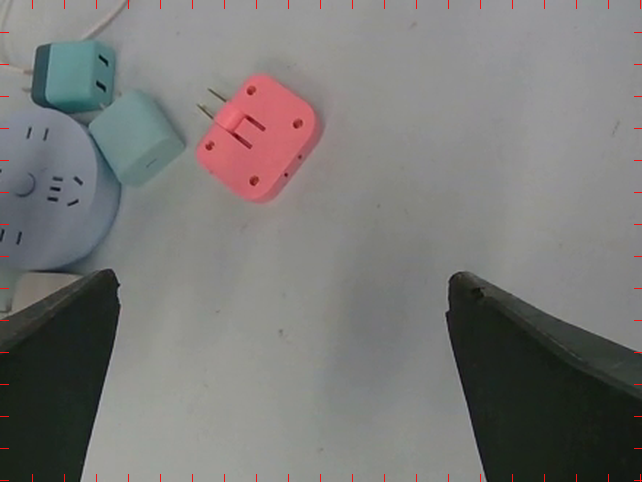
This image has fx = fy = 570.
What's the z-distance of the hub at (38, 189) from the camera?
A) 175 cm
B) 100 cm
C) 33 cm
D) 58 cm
C) 33 cm
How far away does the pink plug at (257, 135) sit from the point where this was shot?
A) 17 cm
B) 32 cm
B) 32 cm
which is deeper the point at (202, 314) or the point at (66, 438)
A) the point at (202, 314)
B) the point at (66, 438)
A) the point at (202, 314)
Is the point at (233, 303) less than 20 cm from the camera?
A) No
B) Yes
A) No
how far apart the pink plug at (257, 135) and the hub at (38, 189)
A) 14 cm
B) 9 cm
A) 14 cm
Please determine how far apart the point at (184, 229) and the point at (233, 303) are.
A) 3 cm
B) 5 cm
B) 5 cm
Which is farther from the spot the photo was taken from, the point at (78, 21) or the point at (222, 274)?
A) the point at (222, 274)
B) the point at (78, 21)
B) the point at (78, 21)
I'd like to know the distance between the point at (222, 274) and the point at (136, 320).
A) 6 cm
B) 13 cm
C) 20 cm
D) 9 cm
A) 6 cm
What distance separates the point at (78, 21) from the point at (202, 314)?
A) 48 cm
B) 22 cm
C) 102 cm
B) 22 cm
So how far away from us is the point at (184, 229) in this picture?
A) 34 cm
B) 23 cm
A) 34 cm
